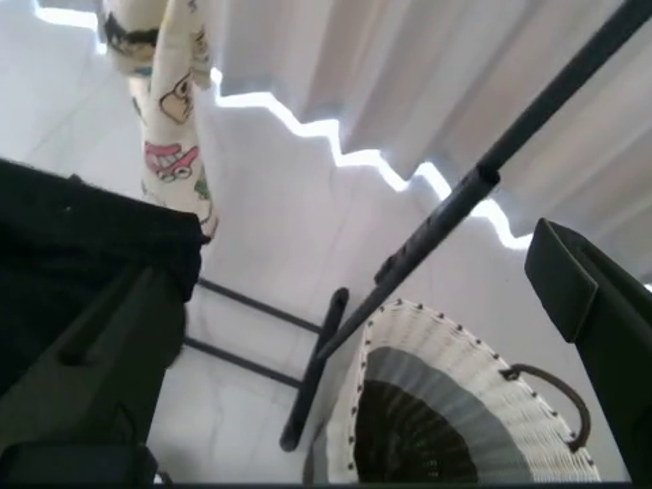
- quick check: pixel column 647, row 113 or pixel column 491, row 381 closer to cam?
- pixel column 491, row 381
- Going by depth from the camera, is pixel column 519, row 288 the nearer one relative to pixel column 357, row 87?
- nope
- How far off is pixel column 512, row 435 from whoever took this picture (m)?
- 0.742 m
